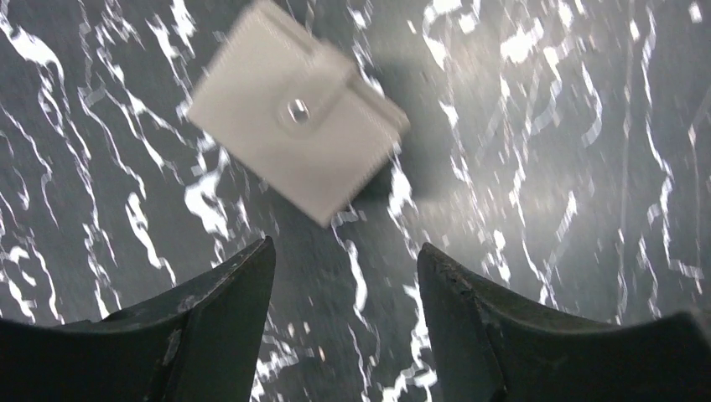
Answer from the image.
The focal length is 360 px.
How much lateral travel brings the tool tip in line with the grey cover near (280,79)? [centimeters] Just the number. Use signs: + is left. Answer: +3.4
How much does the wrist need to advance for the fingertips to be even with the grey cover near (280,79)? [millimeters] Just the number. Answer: 92
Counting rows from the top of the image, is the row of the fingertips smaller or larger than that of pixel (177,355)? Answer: smaller
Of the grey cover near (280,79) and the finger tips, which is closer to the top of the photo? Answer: the grey cover near (280,79)
